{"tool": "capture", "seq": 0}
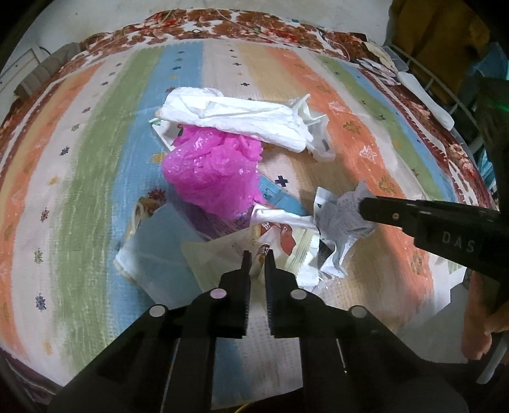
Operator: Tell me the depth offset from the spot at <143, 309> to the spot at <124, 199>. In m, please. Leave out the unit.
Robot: 0.043
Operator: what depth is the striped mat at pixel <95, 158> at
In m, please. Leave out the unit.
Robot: 0.198
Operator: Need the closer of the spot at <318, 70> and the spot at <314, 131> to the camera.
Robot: spot at <314, 131>
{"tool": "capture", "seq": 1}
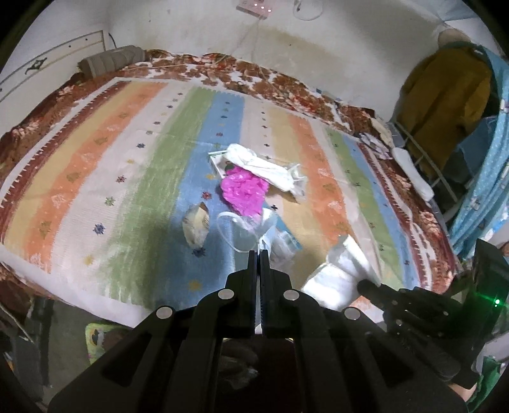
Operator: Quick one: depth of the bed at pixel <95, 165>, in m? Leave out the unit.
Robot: 0.320
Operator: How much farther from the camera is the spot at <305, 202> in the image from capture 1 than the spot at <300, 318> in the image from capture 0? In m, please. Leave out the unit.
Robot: 0.404
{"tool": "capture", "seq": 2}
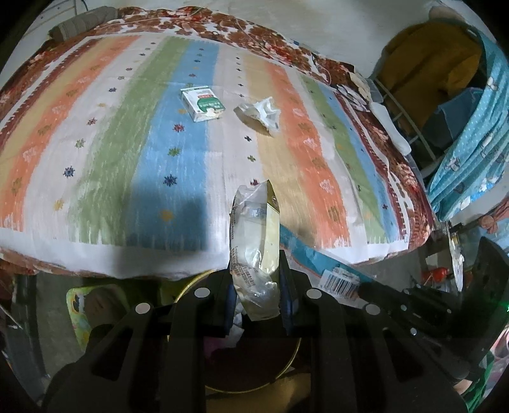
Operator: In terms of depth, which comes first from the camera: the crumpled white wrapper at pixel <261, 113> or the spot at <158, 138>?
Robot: spot at <158, 138>
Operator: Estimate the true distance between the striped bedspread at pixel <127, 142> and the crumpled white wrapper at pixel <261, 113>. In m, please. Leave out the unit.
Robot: 0.261
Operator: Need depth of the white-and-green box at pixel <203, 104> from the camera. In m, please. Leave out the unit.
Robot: 0.352
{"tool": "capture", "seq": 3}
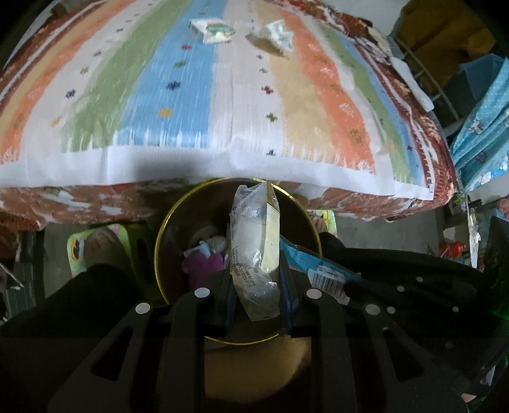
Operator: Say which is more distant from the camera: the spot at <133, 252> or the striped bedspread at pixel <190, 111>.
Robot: spot at <133, 252>
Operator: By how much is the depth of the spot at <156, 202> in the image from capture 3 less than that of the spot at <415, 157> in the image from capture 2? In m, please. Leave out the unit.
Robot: 0.540
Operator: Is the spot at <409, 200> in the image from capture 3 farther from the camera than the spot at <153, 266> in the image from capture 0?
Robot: yes
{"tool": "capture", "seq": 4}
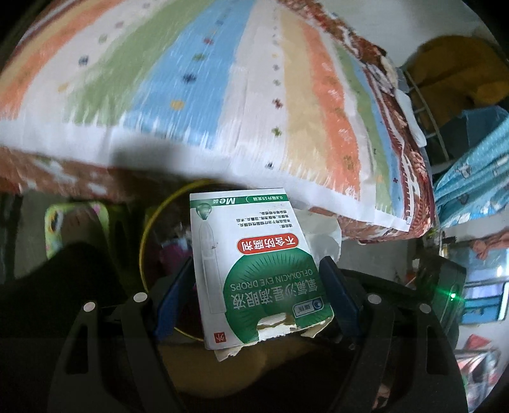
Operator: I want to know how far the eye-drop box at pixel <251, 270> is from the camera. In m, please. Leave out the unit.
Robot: 0.104
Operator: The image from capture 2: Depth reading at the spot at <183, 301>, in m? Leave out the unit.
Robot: 0.072
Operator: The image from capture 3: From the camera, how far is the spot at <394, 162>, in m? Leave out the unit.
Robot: 0.367
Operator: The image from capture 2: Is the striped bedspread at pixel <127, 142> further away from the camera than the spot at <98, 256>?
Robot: yes
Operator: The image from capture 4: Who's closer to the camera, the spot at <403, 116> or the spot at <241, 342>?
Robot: spot at <241, 342>
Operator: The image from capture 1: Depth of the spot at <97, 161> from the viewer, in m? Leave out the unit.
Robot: 0.327
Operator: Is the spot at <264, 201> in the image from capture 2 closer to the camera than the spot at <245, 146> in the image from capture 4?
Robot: yes
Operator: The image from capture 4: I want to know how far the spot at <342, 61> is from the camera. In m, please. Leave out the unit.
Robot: 0.562
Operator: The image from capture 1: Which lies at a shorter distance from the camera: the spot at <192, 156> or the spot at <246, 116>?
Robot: spot at <192, 156>
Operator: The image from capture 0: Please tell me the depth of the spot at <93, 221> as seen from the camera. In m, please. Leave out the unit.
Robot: 0.163
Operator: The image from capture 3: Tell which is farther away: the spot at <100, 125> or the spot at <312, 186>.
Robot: spot at <312, 186>
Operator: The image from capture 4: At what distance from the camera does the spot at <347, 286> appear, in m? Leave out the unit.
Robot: 0.080
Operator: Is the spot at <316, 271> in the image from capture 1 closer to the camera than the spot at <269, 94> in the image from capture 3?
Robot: yes
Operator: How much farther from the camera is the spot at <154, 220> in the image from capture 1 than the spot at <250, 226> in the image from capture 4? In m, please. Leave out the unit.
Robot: 0.193
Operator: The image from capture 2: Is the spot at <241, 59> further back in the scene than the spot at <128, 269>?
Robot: yes
